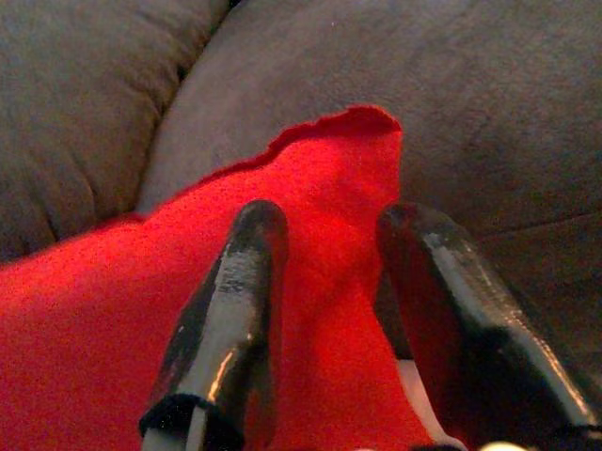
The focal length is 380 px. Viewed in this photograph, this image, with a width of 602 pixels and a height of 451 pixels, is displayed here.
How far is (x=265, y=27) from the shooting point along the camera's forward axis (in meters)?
0.35

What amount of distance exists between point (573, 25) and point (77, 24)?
1.042 ft

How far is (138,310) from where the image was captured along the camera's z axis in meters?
0.12

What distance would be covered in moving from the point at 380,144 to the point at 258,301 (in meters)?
0.10

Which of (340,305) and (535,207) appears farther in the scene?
(535,207)

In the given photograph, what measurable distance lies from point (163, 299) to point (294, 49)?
232 mm

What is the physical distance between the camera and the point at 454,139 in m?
0.18

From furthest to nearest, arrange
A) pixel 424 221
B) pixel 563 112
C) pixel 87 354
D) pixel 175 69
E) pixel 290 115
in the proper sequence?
pixel 175 69
pixel 290 115
pixel 563 112
pixel 87 354
pixel 424 221

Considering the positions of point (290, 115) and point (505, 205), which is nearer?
point (505, 205)

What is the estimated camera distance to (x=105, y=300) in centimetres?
11.8

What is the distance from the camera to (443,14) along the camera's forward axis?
23.4cm

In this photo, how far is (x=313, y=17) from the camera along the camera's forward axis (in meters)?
0.31

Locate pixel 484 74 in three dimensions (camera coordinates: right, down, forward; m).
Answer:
(0.095, -0.075, 0.195)

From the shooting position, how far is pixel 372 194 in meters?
0.14

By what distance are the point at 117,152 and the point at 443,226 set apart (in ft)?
0.75

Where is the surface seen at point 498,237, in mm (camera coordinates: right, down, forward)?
(95, 8, 181)

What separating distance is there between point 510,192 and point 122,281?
16.8 cm

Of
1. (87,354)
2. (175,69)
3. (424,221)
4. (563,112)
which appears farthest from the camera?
(175,69)

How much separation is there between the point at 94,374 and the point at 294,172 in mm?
89

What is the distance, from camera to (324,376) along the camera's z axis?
0.355ft

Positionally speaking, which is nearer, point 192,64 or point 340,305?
point 340,305

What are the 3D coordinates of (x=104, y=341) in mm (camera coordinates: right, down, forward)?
(-59, 37, 115)

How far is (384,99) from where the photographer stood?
0.21 m
